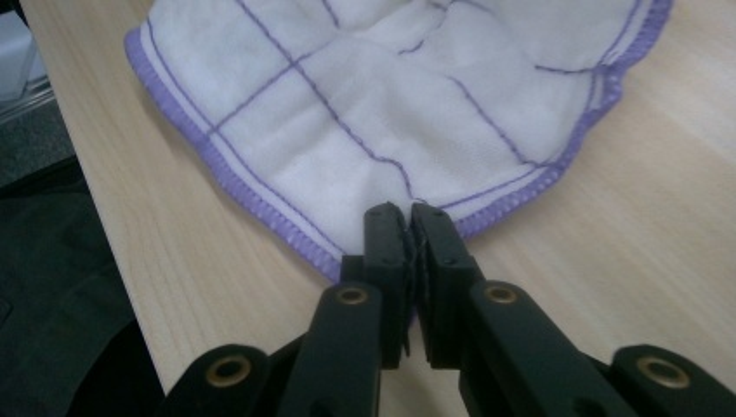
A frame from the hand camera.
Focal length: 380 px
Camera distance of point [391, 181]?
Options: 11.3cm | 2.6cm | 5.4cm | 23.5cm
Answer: 11.3cm
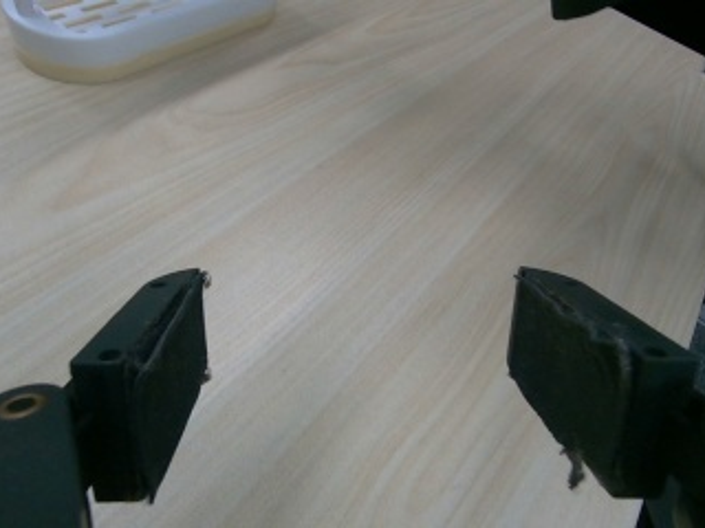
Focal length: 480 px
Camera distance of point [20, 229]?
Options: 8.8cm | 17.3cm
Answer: 17.3cm
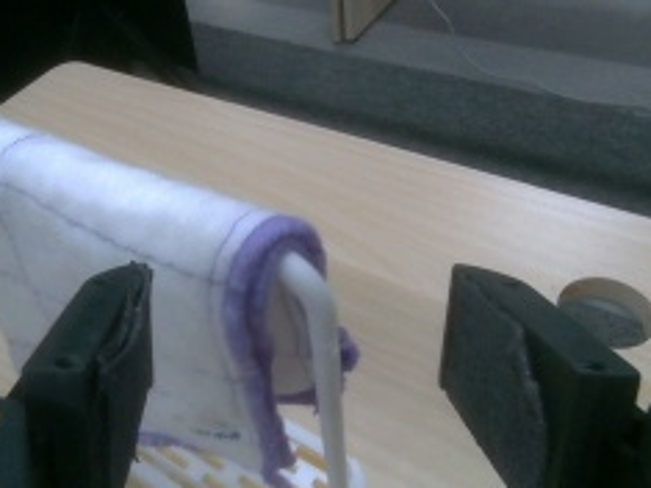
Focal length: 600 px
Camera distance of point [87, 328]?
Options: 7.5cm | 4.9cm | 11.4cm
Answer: 7.5cm
